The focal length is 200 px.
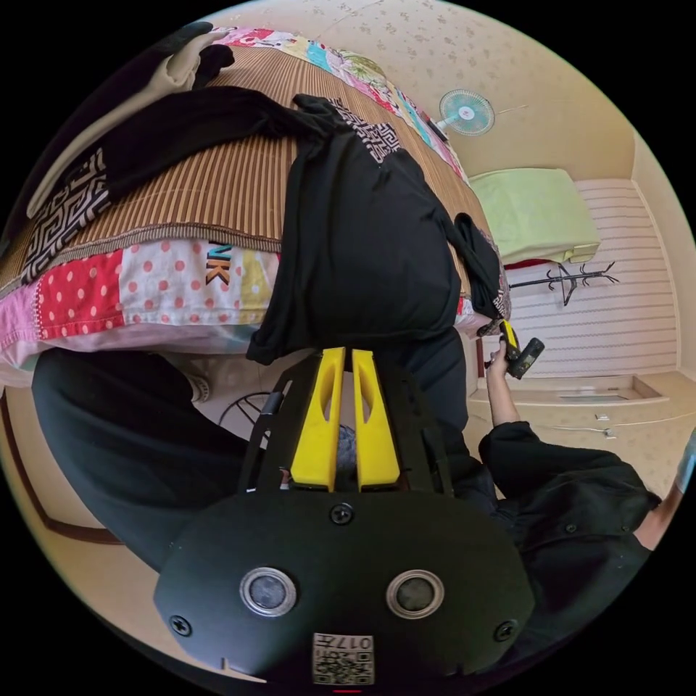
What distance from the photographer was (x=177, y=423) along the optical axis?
201mm
